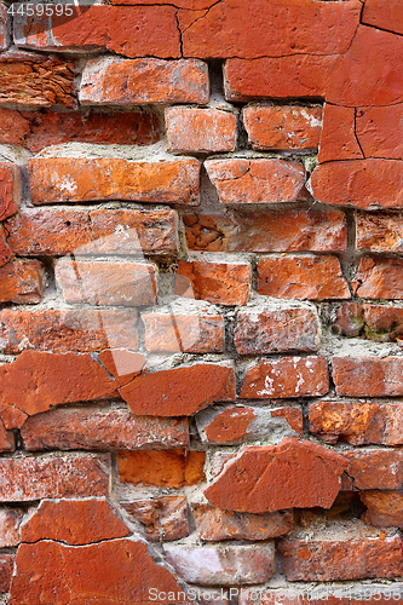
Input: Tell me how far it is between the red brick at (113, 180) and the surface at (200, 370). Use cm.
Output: 31.0 centimetres.
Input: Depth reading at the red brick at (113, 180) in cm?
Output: 89.1 centimetres.
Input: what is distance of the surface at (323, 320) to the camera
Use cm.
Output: 94.5 centimetres.
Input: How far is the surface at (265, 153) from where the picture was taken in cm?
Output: 90.2 centimetres.
